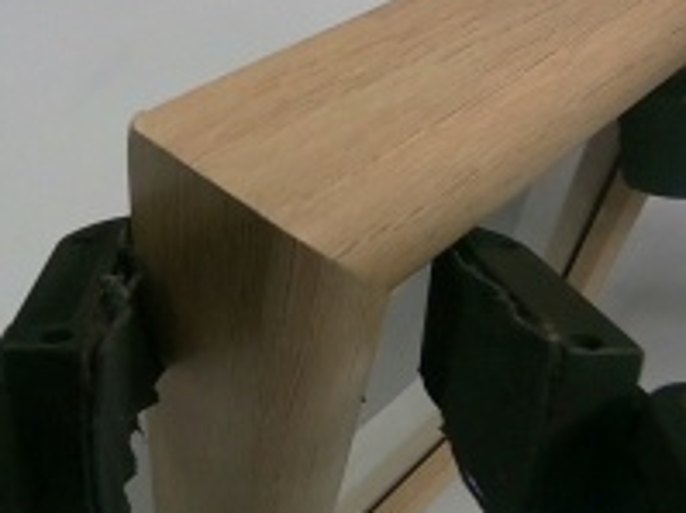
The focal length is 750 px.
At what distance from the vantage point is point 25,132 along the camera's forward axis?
9.24 inches

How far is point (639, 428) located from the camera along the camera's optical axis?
6.8 cm

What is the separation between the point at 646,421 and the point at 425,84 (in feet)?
0.146

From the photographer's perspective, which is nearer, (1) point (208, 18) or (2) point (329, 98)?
(2) point (329, 98)

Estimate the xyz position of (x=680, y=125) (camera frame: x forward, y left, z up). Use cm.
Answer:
(13.2, -5.4, 2.1)

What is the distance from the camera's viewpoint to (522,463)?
0.073m

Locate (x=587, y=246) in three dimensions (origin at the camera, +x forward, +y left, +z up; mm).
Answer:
(168, -50, 2)

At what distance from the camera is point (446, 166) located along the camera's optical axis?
0.268ft

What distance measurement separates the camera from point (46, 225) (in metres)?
0.212

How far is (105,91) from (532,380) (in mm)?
223

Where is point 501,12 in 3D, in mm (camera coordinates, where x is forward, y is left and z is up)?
(107, -21, 34)

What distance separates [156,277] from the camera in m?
0.087

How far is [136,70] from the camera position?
0.268 m

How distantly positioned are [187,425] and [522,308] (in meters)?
0.047

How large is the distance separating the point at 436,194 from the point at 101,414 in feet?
0.133

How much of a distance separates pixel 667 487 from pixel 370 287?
0.029 m

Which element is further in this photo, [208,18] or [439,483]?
[208,18]

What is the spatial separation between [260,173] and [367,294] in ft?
0.053

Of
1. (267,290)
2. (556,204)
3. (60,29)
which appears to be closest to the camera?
(267,290)

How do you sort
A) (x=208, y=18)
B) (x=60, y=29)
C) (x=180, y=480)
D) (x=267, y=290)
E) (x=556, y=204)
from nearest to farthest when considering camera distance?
(x=267, y=290) < (x=180, y=480) < (x=556, y=204) < (x=60, y=29) < (x=208, y=18)

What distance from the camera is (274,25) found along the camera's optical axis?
0.307m

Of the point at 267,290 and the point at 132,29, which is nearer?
the point at 267,290

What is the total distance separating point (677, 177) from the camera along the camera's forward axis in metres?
0.138
